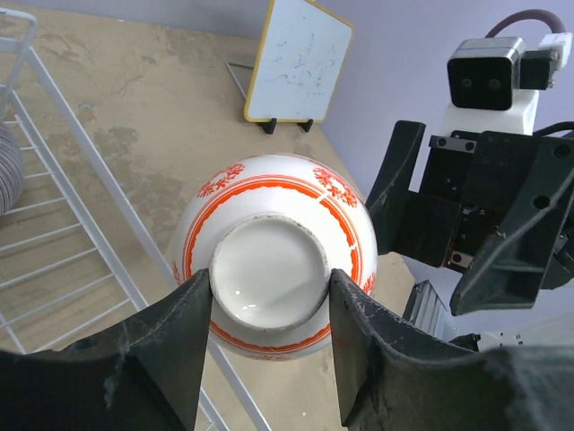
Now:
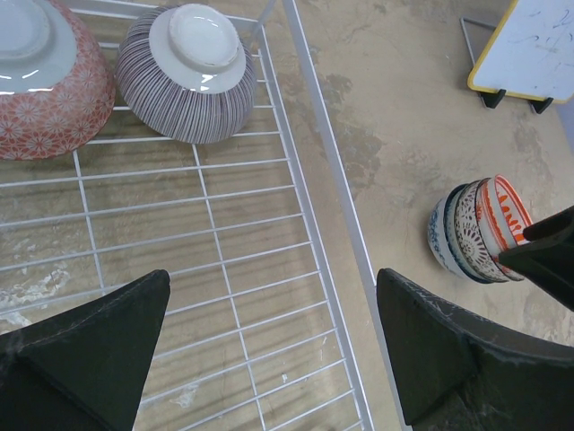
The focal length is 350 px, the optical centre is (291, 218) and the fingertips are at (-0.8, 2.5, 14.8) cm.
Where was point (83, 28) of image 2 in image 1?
out of view
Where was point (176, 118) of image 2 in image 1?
out of view
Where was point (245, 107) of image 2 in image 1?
[11, 180]
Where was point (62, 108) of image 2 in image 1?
out of view
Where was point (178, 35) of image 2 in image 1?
out of view
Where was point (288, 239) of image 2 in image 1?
[107, 302]
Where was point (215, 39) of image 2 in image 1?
out of view
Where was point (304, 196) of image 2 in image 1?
[110, 255]
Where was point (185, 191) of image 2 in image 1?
out of view
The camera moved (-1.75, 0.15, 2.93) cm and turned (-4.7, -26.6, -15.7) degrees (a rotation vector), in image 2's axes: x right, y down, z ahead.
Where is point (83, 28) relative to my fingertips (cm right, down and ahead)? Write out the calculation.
Match in image 1: out of view, so can't triangulate
Estimated depth ≈ 22.5 cm
Right of the camera ≈ -13.6 cm
Down from the camera ≈ -12.4 cm
Offset = (right, down, depth) - fingertips = (-13.6, -12.4, 22.5) - (-0.8, 2.5, 14.8) = (-12.8, -14.9, 7.7) cm
Would closing now pinch that exact spot? no
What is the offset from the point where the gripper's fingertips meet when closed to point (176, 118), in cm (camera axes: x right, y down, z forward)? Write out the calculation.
Match in image 1: out of view, so can't triangulate
Estimated depth ≈ 25.3 cm
Right of the camera = (x - centre x) * depth / focal length = (176 - 291) * 25.3 / 350 = -8.3 cm
Down from the camera = (y - centre y) * depth / focal length = (118 - 218) * 25.3 / 350 = -7.2 cm
Offset = (right, down, depth) - fingertips = (-8.3, -7.2, 25.3) - (-0.8, 2.5, 14.8) = (-7.5, -9.7, 10.5) cm
Would closing now pinch that exact spot? no
